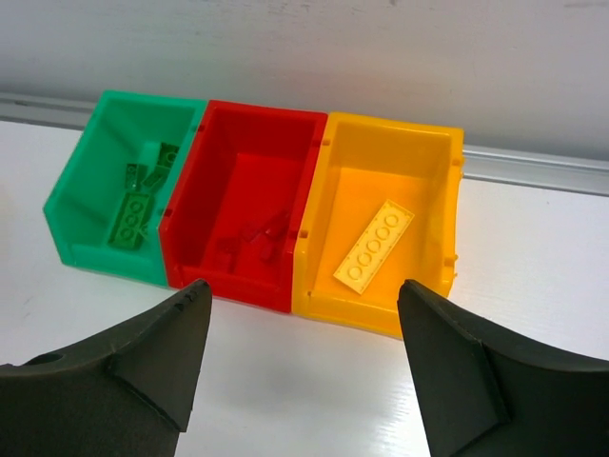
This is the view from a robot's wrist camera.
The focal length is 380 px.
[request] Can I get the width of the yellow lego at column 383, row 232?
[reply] 3.1 cm.
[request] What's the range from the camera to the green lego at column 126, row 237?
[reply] 39.6 cm.
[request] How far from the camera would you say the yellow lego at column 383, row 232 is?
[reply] 36.4 cm.
